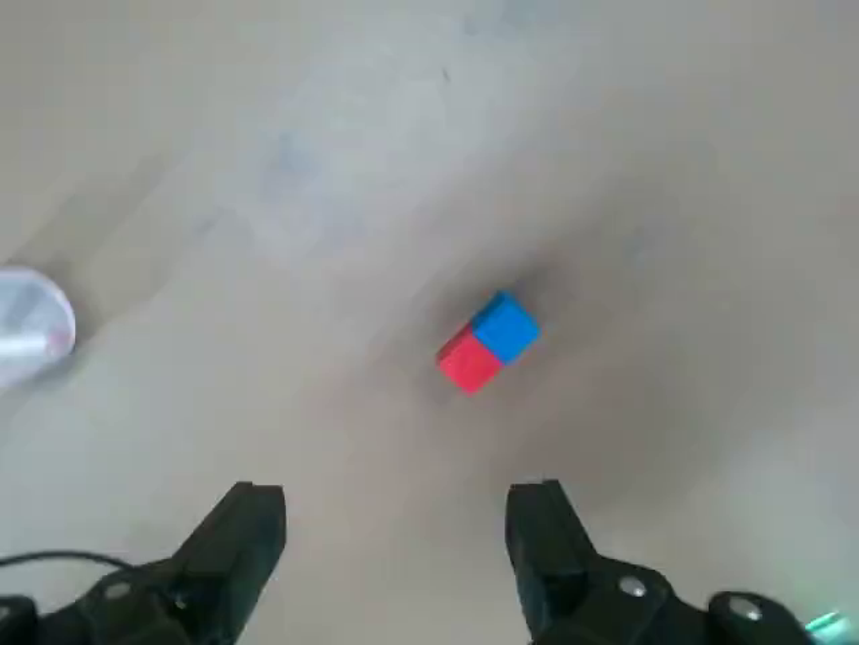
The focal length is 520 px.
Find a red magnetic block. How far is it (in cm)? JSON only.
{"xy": [466, 362], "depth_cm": 37.1}
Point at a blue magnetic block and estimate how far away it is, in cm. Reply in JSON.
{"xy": [502, 325], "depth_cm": 36.1}
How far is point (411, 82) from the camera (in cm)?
35.4
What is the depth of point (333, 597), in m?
0.481
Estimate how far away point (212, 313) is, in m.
0.404
